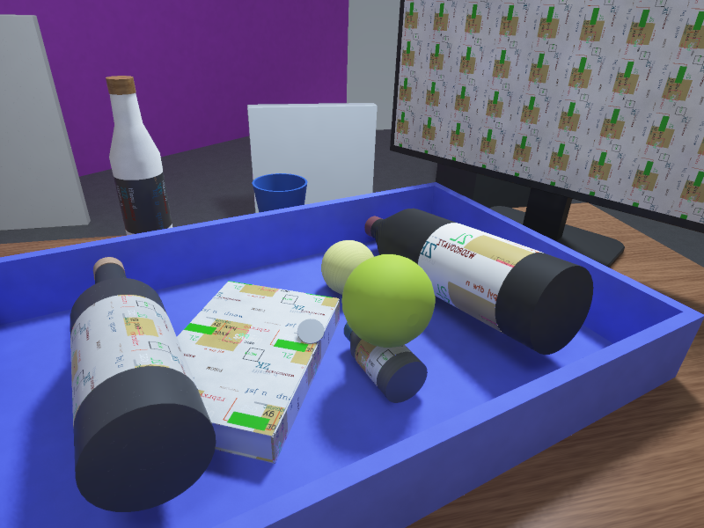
### The coin seen at (311, 331) and the point at (147, 314): which is further from the camera?
the coin seen at (311, 331)

### If I drew a straight line from the bottle seen at (132, 398) to the coin seen at (311, 331), how long would it be?
0.201 metres

### In this picture, how far from the camera is the bottle seen at (132, 398)?
0.266 metres

